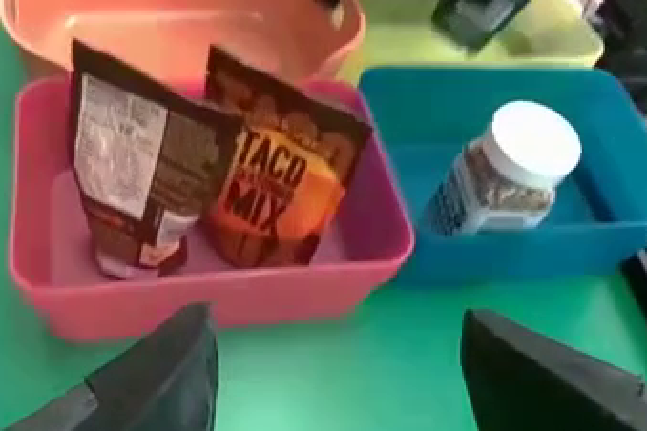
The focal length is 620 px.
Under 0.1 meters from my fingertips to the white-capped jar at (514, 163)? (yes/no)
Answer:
No.
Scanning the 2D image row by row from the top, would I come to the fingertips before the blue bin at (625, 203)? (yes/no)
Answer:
No.
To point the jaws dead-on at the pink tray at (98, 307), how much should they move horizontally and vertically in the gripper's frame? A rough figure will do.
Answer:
0.10 meters left and 0.07 meters down.
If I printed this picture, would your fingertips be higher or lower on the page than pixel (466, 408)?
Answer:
Higher.
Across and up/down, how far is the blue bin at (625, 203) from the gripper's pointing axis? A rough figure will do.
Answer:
0.21 meters right and 0.07 meters down.
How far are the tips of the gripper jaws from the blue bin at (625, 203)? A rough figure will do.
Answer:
0.36 meters.
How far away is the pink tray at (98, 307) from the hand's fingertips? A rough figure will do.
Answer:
0.19 meters.
